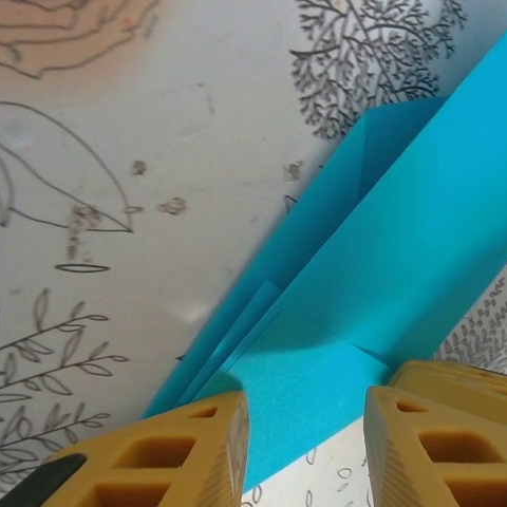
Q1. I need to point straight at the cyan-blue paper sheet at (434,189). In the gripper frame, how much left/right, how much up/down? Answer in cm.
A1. 3.4 right; 3.9 up

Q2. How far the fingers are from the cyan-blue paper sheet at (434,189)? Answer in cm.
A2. 6.5

